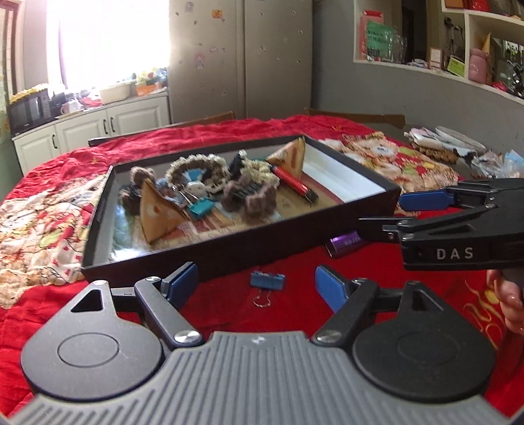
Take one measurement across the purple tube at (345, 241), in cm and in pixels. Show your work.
Physical size: about 1.9 cm
Edge pixels: (343, 234), (350, 253)
Size in pixels = sqrt((350 - 343)^2 + (253 - 234)^2) = 20 px
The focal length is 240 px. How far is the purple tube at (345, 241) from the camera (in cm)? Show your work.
Distance from the camera = focal length * physical size / size in pixels = 240 * 1.9 / 20 = 22.8 cm
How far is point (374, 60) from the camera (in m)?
1.02
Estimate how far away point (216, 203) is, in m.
0.28
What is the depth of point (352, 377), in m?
0.04
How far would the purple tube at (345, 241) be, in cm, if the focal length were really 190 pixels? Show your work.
Distance from the camera = focal length * physical size / size in pixels = 190 * 1.9 / 20 = 18.1 cm
